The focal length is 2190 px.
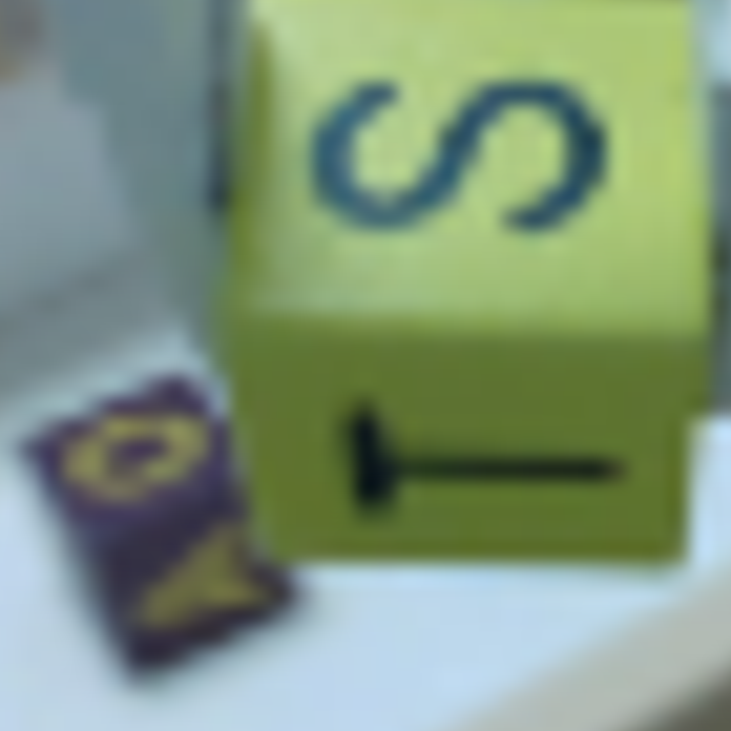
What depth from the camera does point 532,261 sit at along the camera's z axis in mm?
177

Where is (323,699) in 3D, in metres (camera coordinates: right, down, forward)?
(-0.007, 0.058, 0.386)

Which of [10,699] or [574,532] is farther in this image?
[10,699]

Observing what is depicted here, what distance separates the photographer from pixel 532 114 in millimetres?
183

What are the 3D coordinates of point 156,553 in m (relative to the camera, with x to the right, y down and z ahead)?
(-0.036, 0.032, 0.386)

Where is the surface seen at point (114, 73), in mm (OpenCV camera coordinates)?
(-18, -22, 163)

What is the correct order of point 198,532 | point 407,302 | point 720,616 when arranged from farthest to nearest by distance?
point 198,532
point 720,616
point 407,302

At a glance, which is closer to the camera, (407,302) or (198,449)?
(407,302)

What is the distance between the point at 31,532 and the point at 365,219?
0.876ft

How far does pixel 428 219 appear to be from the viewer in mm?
179

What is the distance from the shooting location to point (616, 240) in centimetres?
17.7

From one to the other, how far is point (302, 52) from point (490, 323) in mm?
30

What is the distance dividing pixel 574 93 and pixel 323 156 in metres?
0.02

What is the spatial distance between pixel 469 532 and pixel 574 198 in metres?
0.04

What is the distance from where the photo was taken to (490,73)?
184mm

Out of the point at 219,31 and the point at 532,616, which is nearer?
the point at 219,31

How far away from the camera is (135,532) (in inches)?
15.01

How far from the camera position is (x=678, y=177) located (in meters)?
0.18

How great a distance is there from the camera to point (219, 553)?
39.2 centimetres

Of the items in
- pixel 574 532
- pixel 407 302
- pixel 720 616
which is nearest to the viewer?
pixel 407 302

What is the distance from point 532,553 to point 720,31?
57mm

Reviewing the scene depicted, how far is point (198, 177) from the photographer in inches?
6.92
